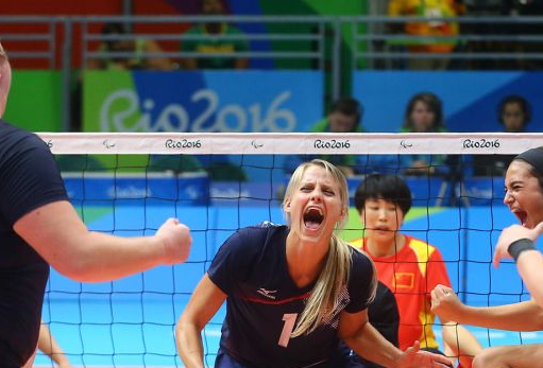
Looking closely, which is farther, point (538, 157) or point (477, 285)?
point (477, 285)

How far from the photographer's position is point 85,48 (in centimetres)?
1388

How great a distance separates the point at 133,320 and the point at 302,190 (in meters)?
6.65

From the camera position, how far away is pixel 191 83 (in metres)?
13.2

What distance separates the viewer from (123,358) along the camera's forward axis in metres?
9.93

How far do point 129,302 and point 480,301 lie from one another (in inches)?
144

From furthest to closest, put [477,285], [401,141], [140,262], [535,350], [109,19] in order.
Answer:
[109,19] > [477,285] > [401,141] > [535,350] > [140,262]

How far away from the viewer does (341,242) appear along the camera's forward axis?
566cm

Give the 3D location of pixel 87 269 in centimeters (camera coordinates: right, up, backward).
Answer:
(-48, -22, -367)

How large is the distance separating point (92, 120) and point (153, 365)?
4.12m

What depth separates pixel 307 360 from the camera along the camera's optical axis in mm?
5812

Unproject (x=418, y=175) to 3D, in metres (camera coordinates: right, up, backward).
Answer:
(1.26, 0.07, -12.10)

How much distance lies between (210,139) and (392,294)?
1.18 m

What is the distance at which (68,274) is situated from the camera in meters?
3.67

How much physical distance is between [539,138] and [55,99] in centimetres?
774

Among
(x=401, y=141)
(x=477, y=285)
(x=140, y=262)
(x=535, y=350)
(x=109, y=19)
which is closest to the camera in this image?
(x=140, y=262)

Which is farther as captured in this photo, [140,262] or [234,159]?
[234,159]

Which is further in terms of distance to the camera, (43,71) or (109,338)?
(43,71)

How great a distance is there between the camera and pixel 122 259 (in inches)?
145

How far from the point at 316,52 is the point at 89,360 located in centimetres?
532

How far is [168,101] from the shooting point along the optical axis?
13.2 m

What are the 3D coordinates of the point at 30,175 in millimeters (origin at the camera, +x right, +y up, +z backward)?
(-637, 22, -3760)

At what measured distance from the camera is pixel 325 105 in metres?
13.2
